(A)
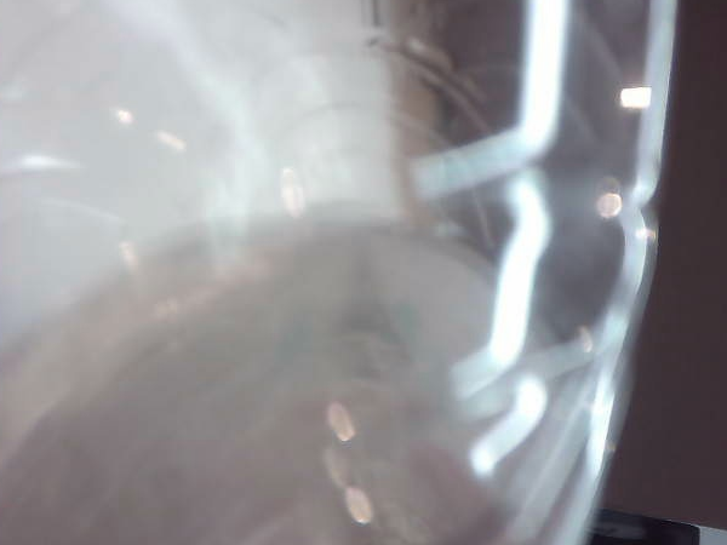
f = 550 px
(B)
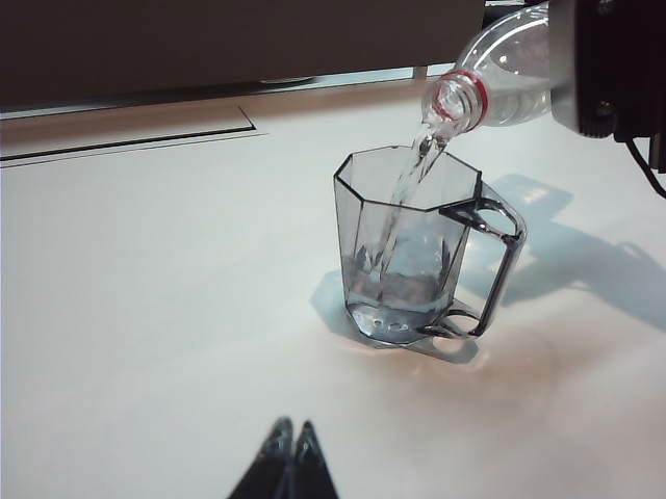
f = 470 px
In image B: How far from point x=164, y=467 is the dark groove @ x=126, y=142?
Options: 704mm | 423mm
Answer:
423mm
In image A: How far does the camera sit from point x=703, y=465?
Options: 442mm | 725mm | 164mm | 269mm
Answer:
442mm
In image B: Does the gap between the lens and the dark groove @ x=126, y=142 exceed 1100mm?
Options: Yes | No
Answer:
No
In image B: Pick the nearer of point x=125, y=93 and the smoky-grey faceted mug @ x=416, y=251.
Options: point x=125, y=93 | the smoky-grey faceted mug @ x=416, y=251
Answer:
the smoky-grey faceted mug @ x=416, y=251
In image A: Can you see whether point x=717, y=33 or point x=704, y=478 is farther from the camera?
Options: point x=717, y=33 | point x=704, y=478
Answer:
point x=704, y=478
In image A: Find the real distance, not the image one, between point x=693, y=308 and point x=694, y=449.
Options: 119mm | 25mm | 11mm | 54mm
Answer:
119mm
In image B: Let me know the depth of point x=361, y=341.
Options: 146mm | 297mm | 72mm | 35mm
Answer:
297mm
